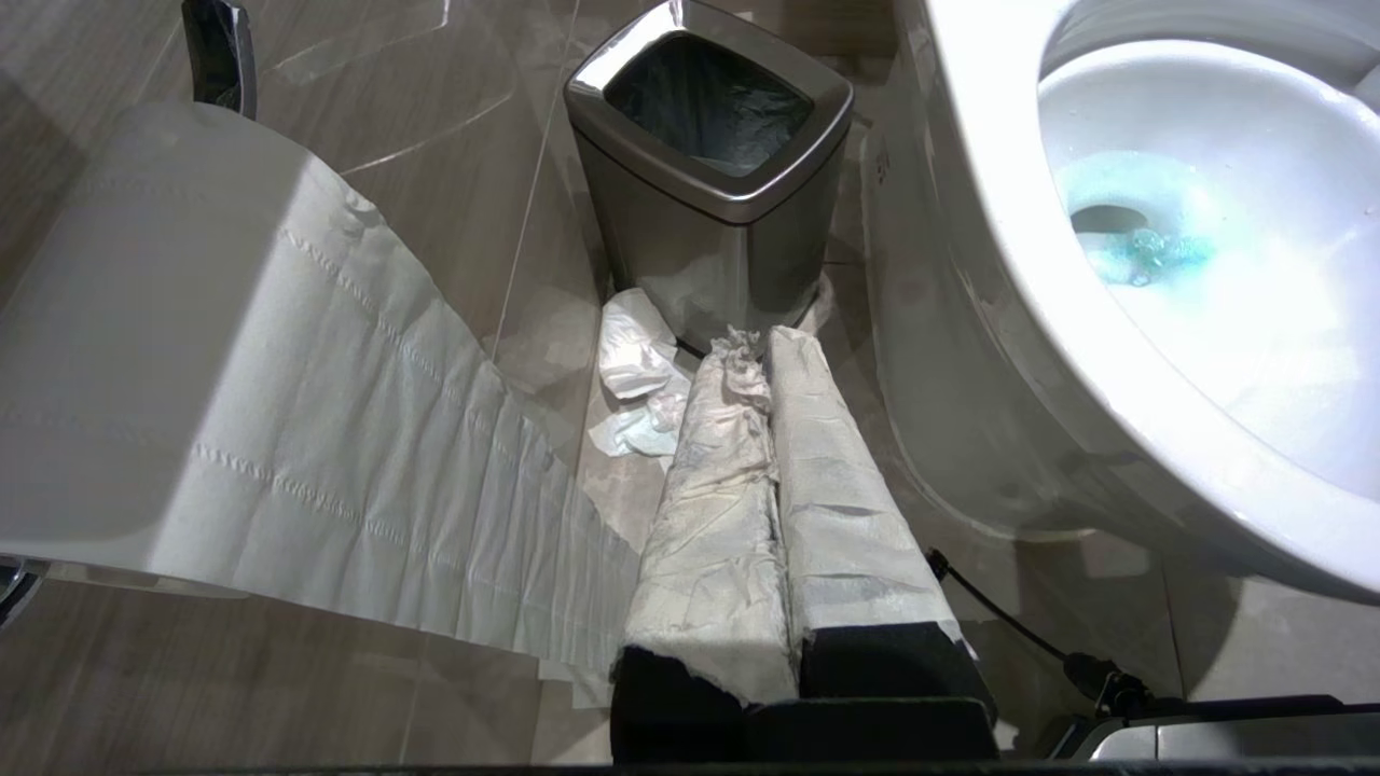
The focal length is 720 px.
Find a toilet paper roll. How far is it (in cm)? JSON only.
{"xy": [271, 440], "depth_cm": 14.9}
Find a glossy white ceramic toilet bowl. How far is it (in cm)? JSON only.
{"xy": [1123, 143], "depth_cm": 57.1}
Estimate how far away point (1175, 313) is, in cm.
54.4
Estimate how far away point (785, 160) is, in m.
0.557
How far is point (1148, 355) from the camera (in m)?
0.338
